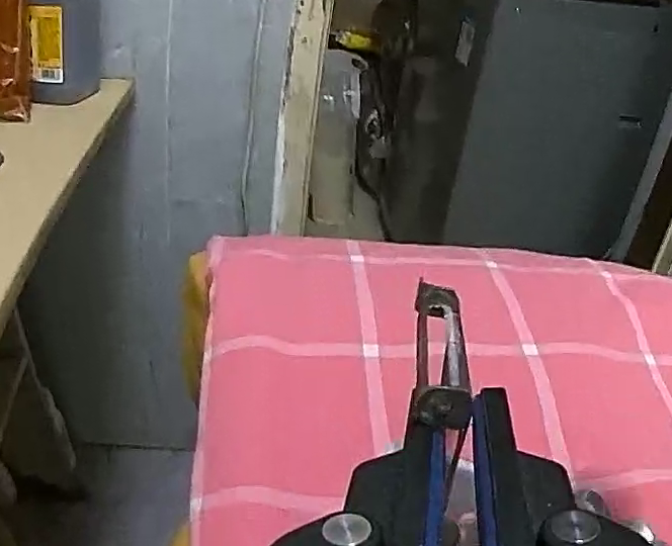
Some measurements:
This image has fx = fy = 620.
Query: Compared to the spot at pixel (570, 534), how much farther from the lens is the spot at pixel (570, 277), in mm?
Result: 402 millimeters.
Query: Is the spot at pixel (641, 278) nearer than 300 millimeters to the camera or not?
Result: No.
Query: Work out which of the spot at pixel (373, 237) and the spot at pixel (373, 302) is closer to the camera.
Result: The spot at pixel (373, 302).
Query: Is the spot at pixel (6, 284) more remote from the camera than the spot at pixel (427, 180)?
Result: No.
